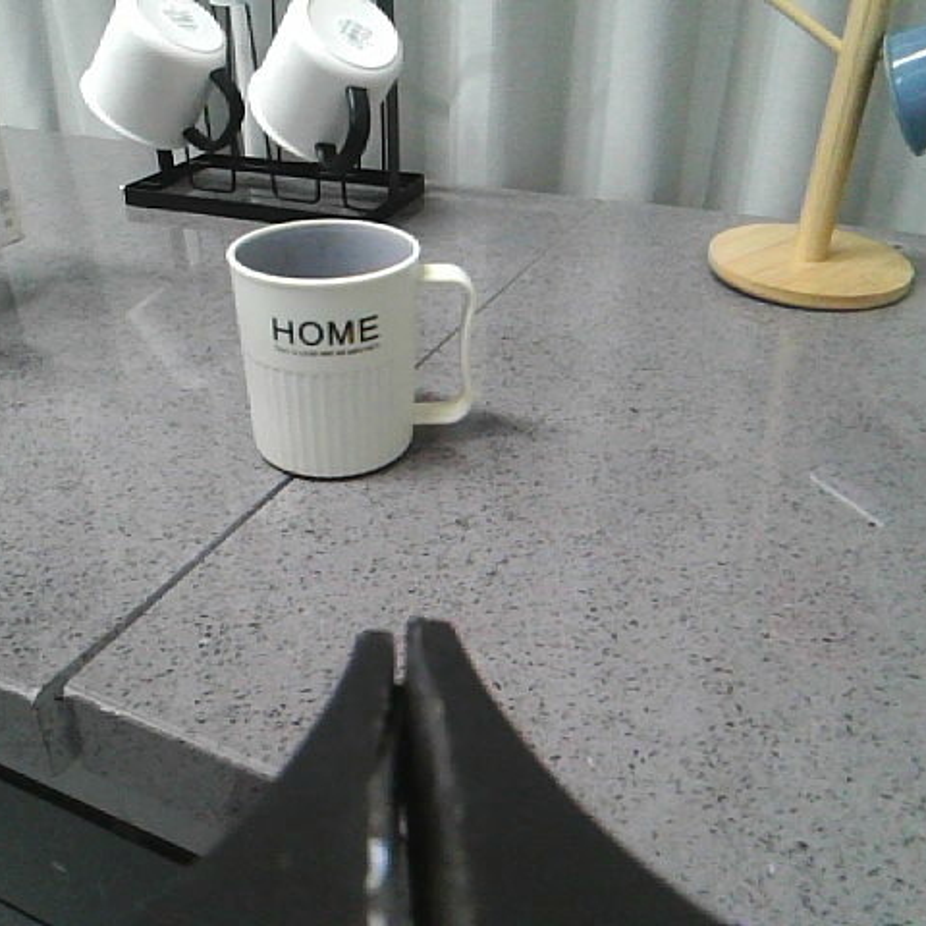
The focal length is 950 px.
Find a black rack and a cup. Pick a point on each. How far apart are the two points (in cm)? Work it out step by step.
Black rack: pixel (240, 184), depth ≈ 84.0 cm
Cup: pixel (325, 288), depth ≈ 37.5 cm
Gap across the image ≈ 20.1 cm
Depth gap = 84.0 − 37.5 = 46.5 cm
Distance = √(gap across the image² + depth gap²) = √(20.1² + 46.5²) = 50.7 cm
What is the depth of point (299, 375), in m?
0.40
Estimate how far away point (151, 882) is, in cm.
37.6
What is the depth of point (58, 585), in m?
0.37
